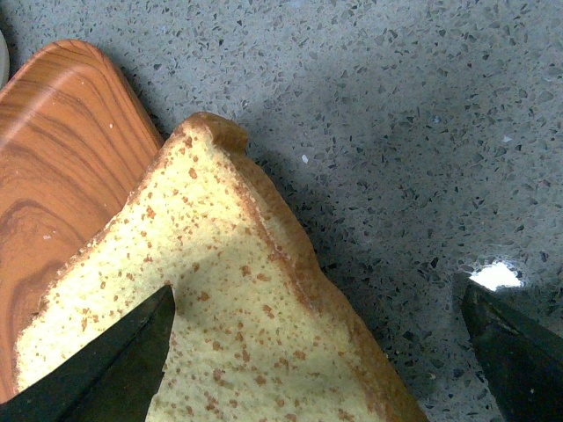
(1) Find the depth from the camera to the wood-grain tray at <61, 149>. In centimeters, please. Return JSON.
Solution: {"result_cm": 16.0}
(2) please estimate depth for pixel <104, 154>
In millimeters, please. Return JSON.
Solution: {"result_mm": 151}
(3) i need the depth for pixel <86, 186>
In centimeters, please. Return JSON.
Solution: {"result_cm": 15.4}
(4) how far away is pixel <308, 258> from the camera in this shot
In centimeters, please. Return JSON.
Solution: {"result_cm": 9.2}
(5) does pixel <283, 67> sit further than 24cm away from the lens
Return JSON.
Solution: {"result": false}
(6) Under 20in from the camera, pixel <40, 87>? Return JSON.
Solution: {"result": true}
